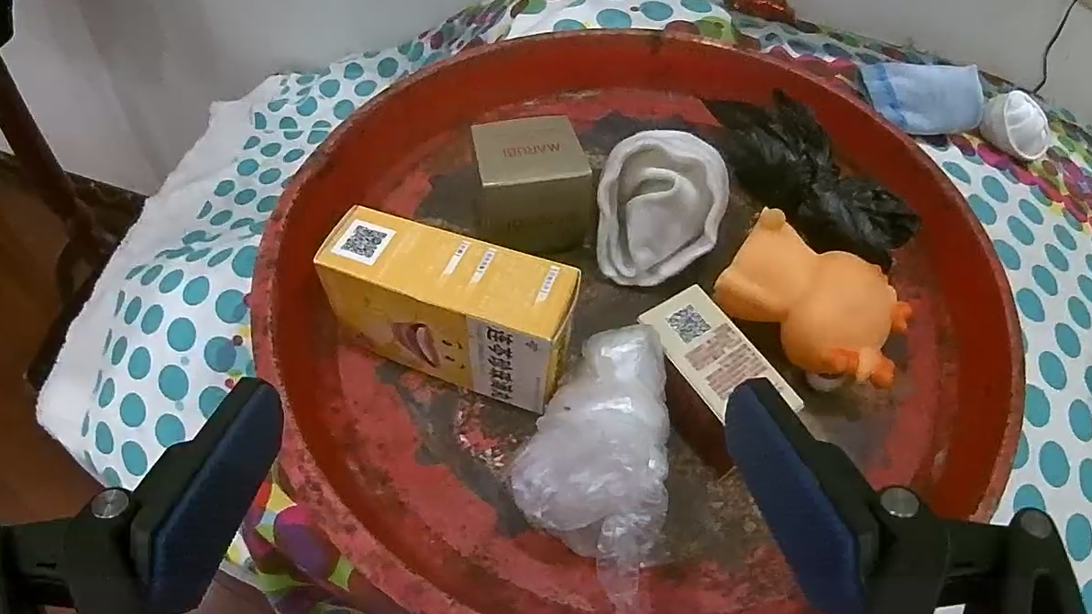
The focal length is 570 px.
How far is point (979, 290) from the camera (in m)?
0.19
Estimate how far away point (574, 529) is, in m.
0.14
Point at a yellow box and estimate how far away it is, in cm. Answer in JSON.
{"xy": [478, 315], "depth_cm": 16.7}
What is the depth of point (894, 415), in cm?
18.1
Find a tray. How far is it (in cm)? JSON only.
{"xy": [396, 460], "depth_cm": 18.4}
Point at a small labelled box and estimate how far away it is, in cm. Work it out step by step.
Location: (539, 200)
Endpoints: (481, 189), (592, 179)
Size in the image = √((592 − 481)² + (189 − 179)²) = 111 px
True size ≈ 4.4 cm
Distance from the camera = focal length × true size / size in the image = 570 × 4.4 / 111 = 22.6 cm
